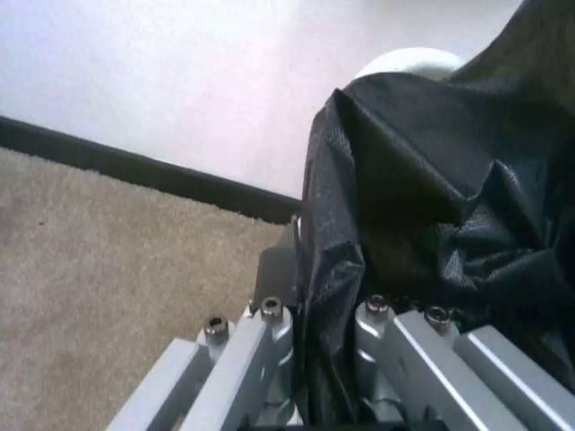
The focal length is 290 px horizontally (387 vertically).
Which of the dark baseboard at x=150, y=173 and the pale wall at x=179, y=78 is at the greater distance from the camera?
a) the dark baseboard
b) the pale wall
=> a
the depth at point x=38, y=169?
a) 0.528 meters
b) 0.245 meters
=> a
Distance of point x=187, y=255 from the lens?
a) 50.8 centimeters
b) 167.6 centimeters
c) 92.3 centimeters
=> a
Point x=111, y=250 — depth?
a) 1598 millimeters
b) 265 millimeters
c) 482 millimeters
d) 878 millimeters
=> c
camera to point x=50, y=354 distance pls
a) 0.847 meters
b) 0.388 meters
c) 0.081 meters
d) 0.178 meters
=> b
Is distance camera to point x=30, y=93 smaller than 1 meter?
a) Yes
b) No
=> a
